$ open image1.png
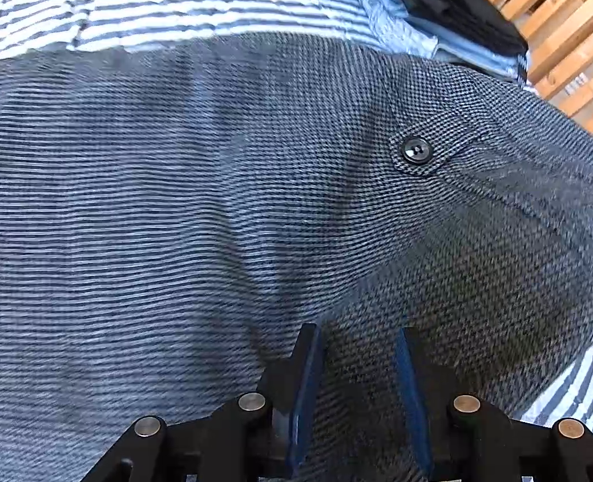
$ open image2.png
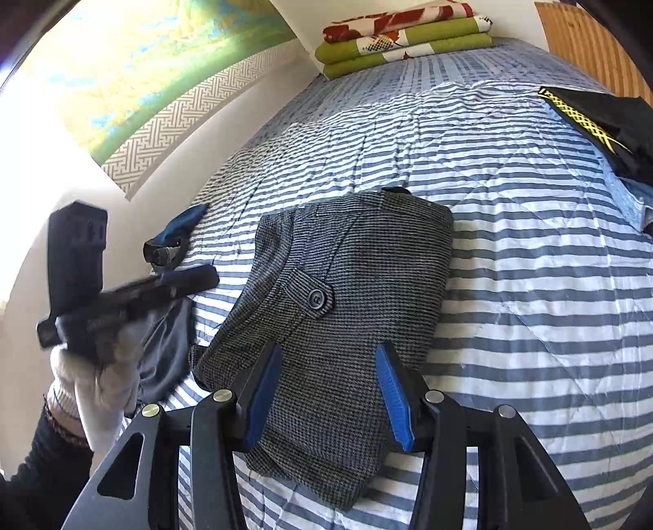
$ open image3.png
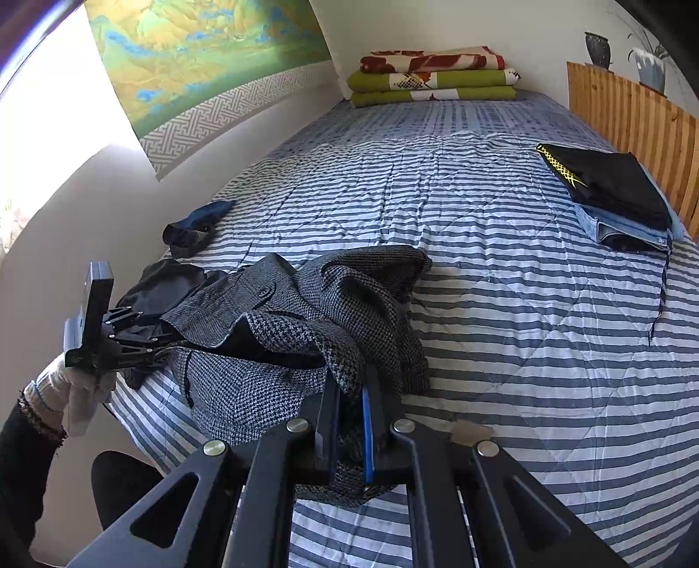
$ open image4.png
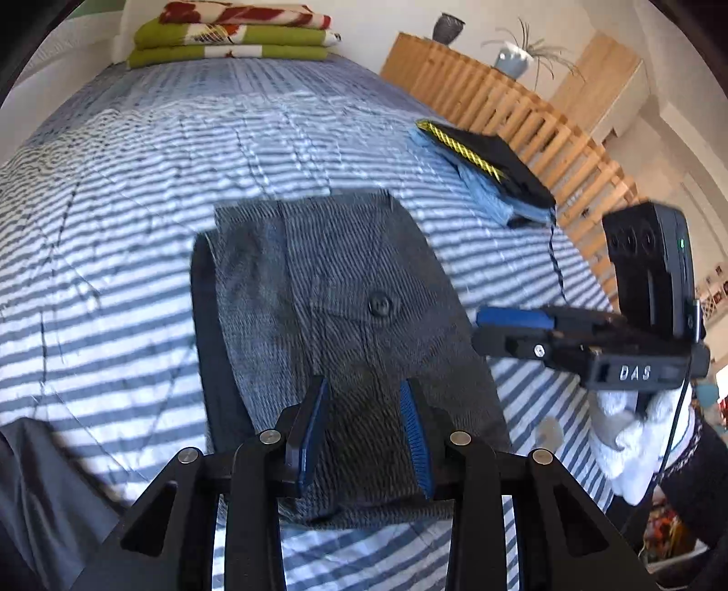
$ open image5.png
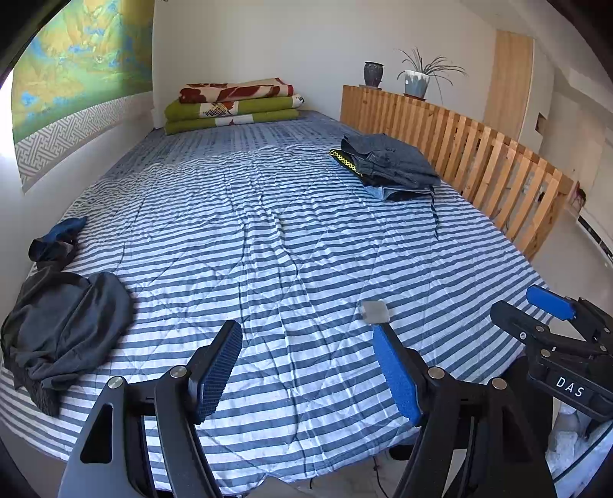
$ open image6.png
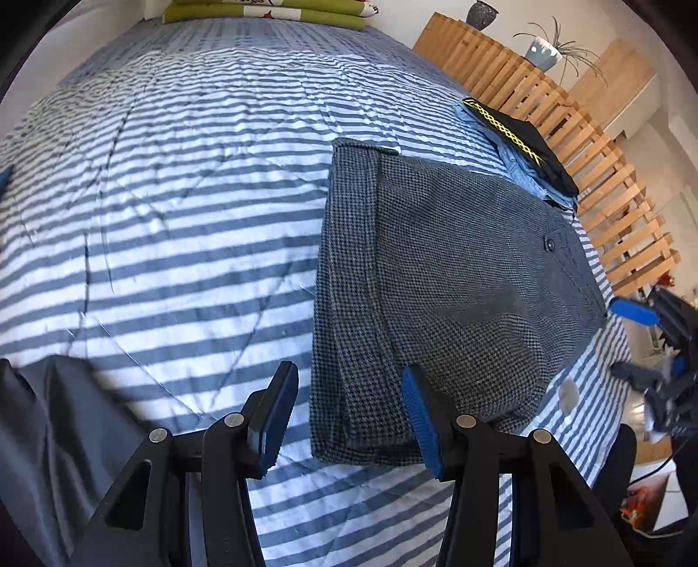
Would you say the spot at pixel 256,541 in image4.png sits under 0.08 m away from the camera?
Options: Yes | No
Yes
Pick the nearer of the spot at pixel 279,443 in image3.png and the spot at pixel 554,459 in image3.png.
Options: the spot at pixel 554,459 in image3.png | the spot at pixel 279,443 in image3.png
the spot at pixel 279,443 in image3.png
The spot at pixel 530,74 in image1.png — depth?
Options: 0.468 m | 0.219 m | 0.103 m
0.468 m
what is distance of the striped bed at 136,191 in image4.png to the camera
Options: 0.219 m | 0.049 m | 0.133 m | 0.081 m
0.219 m
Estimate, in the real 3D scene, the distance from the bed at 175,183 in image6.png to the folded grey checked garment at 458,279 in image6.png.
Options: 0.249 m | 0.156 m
0.249 m
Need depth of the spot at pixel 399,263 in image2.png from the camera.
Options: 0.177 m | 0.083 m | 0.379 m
0.177 m
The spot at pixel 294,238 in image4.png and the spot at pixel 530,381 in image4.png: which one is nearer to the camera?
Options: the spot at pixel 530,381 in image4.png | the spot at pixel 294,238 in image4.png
the spot at pixel 294,238 in image4.png
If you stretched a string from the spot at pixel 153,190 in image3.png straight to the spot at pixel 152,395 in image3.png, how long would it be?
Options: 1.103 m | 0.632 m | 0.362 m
0.632 m
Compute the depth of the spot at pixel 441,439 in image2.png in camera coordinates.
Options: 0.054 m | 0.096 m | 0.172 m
0.054 m
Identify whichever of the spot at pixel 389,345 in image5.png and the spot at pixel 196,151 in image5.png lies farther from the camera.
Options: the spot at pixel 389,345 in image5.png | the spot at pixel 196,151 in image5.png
the spot at pixel 196,151 in image5.png
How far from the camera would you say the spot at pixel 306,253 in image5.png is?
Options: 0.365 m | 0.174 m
0.365 m
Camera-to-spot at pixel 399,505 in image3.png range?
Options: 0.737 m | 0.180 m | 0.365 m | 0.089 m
0.180 m
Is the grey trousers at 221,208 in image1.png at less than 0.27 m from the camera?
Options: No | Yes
Yes
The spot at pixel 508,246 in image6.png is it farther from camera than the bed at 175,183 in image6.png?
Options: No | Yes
Yes
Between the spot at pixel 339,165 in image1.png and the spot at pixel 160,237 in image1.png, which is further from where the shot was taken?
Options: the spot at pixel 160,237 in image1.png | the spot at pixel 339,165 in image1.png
the spot at pixel 339,165 in image1.png
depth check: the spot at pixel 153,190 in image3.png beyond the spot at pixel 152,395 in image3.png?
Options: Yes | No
Yes
